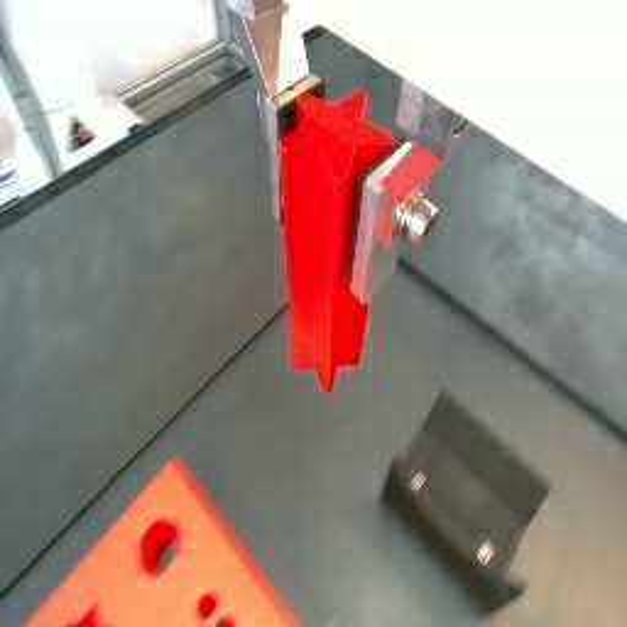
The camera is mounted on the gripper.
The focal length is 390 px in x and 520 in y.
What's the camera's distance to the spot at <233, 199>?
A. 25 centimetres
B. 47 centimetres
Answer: B
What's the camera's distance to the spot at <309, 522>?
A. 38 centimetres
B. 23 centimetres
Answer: A
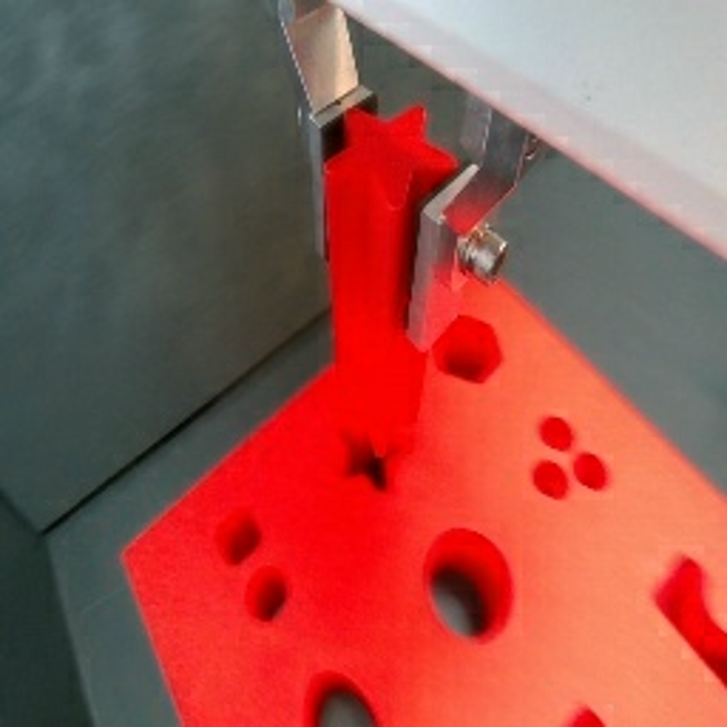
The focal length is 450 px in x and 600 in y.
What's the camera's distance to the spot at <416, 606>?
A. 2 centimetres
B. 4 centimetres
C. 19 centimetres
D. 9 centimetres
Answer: C
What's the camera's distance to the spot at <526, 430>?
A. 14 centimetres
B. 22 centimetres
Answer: B
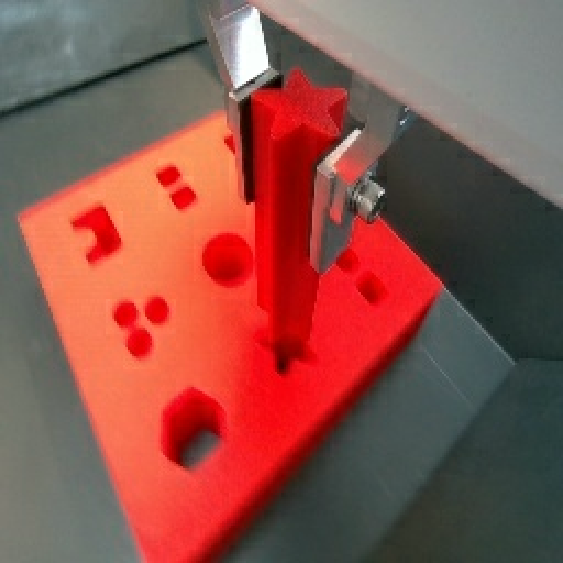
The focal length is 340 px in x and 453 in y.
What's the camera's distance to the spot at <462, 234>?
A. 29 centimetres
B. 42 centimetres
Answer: A
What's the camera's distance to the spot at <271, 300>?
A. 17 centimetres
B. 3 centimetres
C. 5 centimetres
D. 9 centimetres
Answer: A
